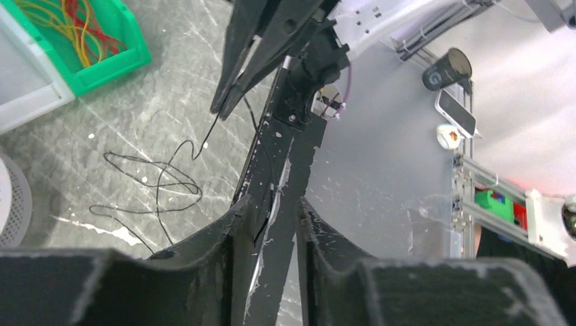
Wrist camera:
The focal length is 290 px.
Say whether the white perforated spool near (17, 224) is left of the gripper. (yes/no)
yes
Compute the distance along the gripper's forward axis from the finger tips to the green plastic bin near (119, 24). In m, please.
0.35 m
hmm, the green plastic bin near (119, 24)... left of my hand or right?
left
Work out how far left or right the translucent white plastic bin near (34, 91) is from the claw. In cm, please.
31 cm left
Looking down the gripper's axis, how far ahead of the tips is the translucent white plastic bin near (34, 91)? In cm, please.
22 cm
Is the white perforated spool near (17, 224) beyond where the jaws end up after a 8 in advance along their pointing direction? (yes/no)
no
